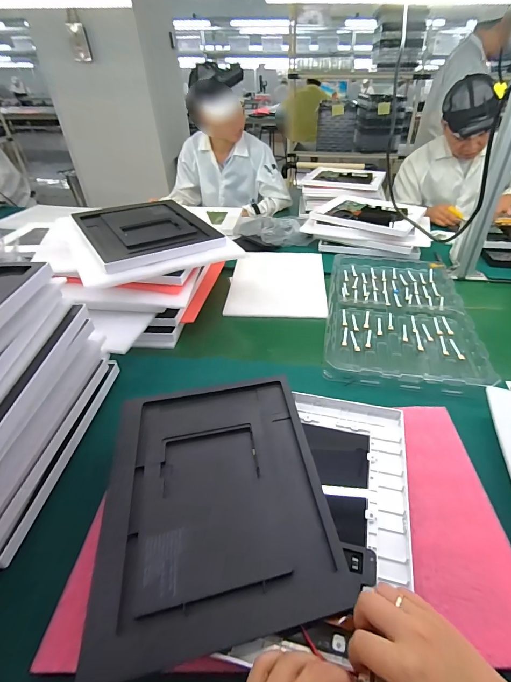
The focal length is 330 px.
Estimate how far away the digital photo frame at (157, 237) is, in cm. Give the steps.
Endpoints: (72, 215), (224, 242)
Real size ≈ 35.0 cm
Size in pixels = √((224 - 72)² + (242 - 215)²) = 154 px
Distance = focal length × real size / size in pixels = 330 × 35.0 / 154 = 75.0 cm
